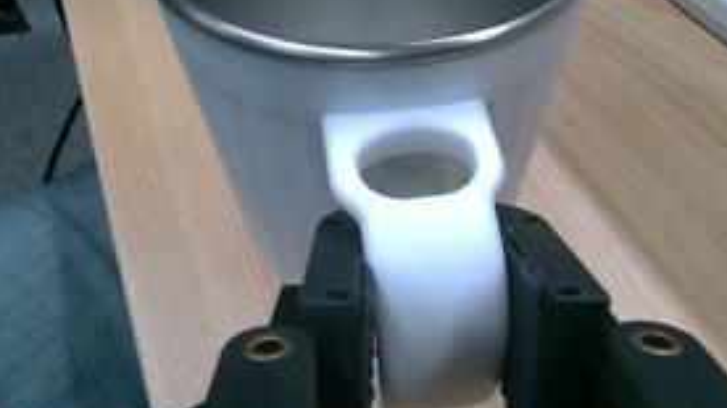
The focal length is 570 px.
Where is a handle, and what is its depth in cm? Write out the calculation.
Position in the image: (430, 232)
Opposite edges: (408, 111), (450, 405)
Size in pixels = √((450 - 408)² + (405 - 111)²) = 297 px
Actual size ≈ 4.4 cm
Distance = focal length · actual size / size in pixels = 570 · 4.4 / 297 = 8.4 cm
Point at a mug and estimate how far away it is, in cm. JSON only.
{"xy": [335, 103], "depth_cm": 8.6}
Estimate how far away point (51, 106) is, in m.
1.10
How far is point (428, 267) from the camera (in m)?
0.08
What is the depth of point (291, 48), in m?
0.08
